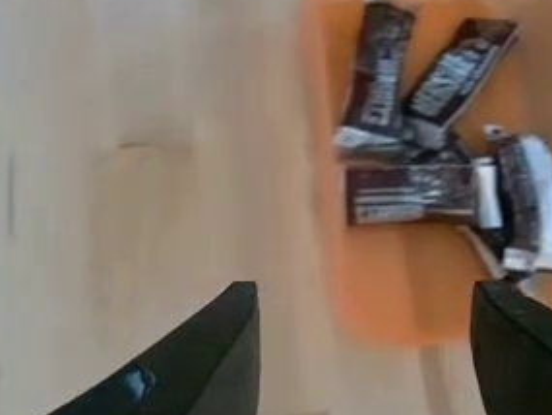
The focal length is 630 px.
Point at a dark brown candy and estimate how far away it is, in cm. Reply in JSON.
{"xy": [452, 82], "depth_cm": 29.6}
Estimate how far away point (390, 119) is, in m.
0.284
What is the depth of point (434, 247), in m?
0.288
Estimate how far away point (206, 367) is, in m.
0.071
